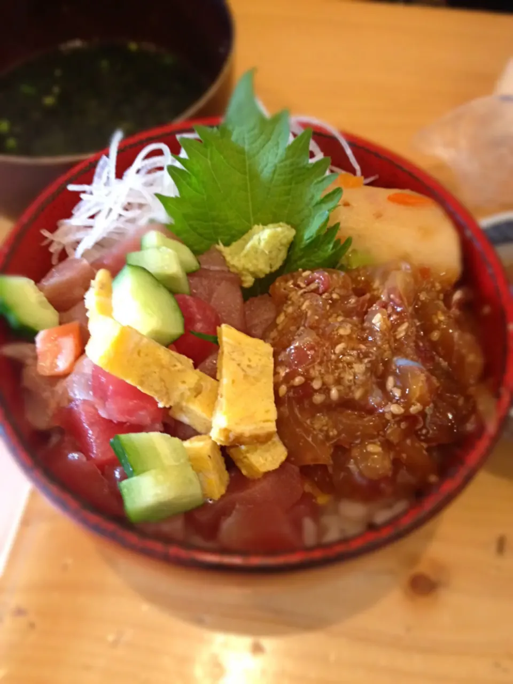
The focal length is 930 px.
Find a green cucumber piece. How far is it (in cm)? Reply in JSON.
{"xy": [161, 493], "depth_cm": 21.5}
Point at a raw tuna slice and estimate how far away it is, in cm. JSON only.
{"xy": [249, 496], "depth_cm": 22.9}
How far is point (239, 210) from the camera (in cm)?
26.9
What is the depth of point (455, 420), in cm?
24.1
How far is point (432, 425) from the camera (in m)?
0.241
